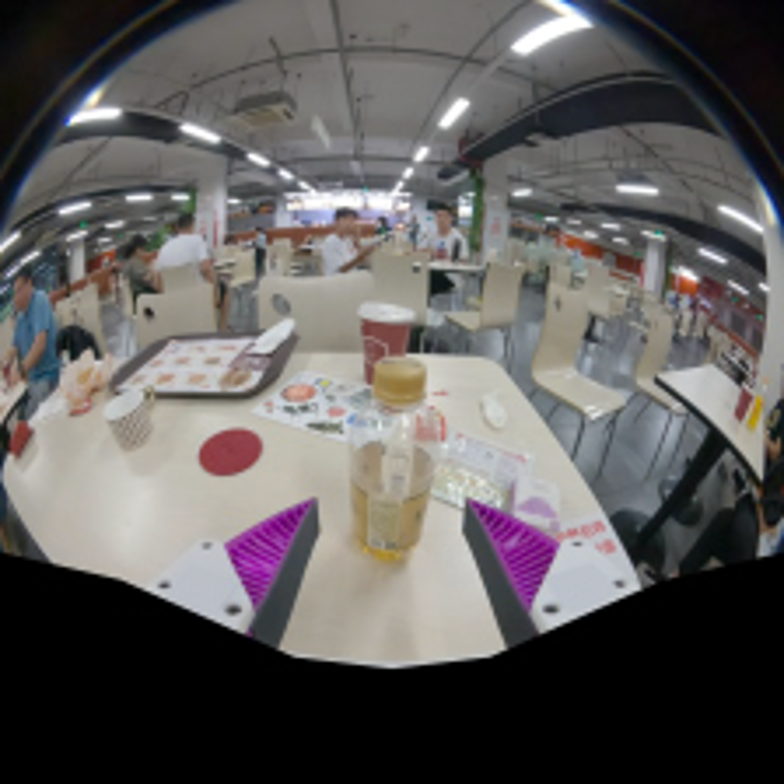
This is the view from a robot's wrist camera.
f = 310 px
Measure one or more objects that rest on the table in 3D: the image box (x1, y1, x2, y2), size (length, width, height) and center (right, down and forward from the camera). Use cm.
plastic bottle: [350, 357, 444, 560]; [4.9, 3.4, 18.0]; [0.0, 7.1, 20.4] cm

